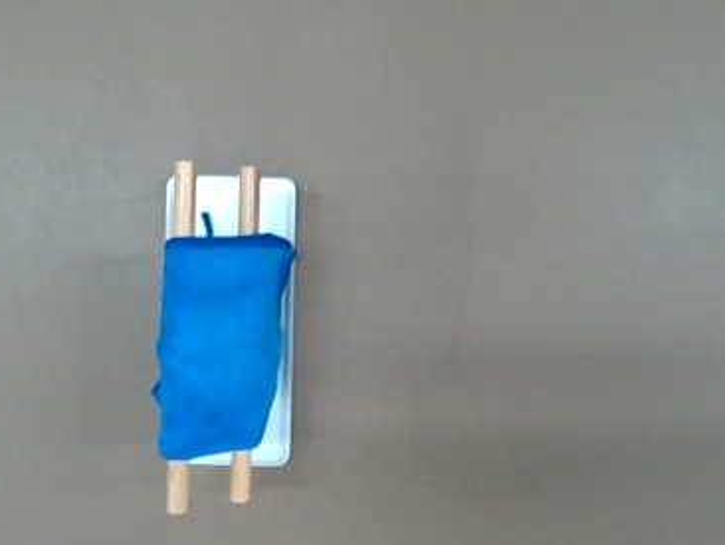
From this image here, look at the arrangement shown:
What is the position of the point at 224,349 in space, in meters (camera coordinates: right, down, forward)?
(-0.094, 0.053, 0.516)

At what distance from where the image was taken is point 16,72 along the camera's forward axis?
0.635 m

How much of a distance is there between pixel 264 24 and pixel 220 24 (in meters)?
0.036

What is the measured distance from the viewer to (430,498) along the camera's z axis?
2.154 ft

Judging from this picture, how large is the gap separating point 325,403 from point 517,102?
302 millimetres

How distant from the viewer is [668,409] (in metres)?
0.671

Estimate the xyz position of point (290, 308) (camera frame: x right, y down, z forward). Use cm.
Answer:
(-6.1, 3.1, 64.5)

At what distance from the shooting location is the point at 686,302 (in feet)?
2.206

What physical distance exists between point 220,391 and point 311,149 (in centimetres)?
23.4

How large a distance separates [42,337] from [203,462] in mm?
172

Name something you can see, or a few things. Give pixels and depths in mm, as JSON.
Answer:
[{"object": "towel", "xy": [216, 347], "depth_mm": 514}, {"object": "rack", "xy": [280, 207], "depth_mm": 635}]

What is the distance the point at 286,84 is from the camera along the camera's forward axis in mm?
650

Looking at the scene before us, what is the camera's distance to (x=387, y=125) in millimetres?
656

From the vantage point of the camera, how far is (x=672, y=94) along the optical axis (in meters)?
0.672

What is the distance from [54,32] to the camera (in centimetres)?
63.7
